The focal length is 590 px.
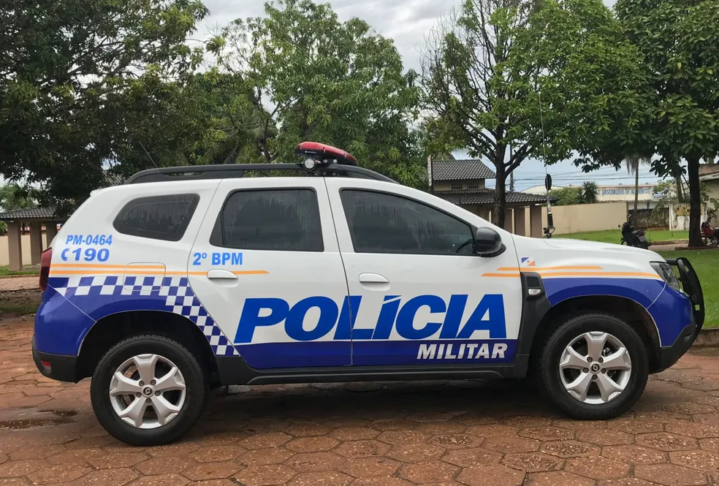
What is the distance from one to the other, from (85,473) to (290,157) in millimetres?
14258

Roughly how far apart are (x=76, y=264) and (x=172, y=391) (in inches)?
39.6

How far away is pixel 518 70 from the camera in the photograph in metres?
18.7

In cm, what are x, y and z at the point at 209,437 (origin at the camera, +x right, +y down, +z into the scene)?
(-101, 130, 399)

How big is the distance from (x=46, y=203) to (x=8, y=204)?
5188cm

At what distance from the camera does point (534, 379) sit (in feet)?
13.5

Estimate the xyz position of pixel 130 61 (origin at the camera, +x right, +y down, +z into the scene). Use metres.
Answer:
(-4.49, -3.57, 11.65)

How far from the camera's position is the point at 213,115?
17.6 meters

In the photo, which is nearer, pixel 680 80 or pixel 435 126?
pixel 680 80

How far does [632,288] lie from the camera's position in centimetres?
404

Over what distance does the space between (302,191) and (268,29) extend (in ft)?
53.1

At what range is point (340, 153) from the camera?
426 cm

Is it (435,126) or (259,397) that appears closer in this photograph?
(259,397)

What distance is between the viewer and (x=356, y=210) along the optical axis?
4.01 metres

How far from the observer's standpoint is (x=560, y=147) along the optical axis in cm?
1670

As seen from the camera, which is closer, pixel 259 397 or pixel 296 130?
pixel 259 397

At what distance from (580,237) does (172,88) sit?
37.1m

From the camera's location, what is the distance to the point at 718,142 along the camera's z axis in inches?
638

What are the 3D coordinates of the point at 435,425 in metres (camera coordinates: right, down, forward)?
(0.52, 1.25, 4.07)

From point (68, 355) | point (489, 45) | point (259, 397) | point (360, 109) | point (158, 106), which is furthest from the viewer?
point (489, 45)

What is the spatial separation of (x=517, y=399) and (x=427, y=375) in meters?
1.15

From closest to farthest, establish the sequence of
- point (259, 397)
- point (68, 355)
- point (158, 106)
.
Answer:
point (68, 355) → point (259, 397) → point (158, 106)

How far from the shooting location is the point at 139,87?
10445 millimetres
